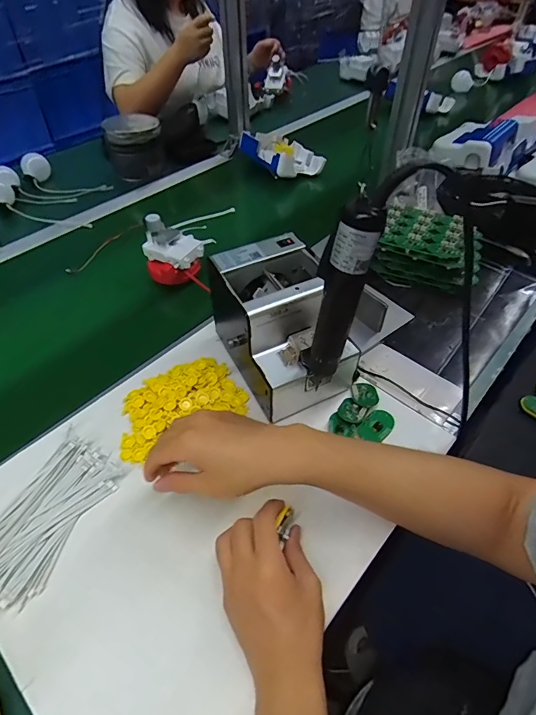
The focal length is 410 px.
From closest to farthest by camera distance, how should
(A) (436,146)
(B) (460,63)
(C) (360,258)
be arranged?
(C) (360,258)
(A) (436,146)
(B) (460,63)

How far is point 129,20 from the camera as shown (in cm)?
107.3

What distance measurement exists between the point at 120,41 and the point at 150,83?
0.167m

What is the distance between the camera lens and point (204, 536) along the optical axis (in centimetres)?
43.8

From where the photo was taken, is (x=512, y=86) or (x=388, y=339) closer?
(x=388, y=339)

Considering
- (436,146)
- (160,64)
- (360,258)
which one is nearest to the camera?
(360,258)

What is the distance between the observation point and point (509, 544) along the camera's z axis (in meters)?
0.393

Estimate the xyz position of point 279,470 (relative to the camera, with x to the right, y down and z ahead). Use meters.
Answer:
(0.011, 0.103, 0.372)

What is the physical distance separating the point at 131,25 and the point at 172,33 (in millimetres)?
106

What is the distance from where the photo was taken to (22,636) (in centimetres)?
37.5

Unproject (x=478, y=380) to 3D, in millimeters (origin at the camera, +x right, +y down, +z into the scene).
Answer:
(290, 31, 565)

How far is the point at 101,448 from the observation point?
1.633 ft

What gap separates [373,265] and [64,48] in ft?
5.854

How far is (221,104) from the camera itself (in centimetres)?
113.4

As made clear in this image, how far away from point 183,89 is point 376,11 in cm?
95.4

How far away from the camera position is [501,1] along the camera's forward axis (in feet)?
5.163

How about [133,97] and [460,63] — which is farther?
[460,63]

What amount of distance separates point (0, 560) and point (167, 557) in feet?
0.526

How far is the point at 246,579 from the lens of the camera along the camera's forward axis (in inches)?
13.49

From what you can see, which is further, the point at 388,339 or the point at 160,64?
the point at 160,64

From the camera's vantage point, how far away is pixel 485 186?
82.3 cm

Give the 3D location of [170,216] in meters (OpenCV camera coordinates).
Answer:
(-0.267, -0.388, 1.127)

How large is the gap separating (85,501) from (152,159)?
777 mm
